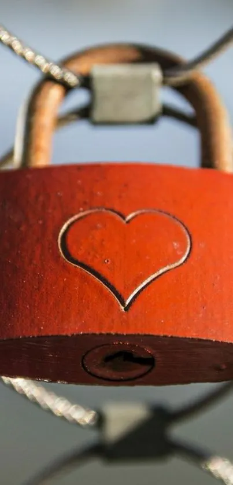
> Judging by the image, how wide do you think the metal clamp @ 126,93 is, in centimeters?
1.0
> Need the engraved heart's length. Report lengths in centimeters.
1.9
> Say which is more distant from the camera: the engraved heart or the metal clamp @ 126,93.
metal clamp
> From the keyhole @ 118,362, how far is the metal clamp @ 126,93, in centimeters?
4.9
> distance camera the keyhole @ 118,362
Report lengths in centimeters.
21.8
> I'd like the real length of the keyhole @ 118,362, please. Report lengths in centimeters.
1.1
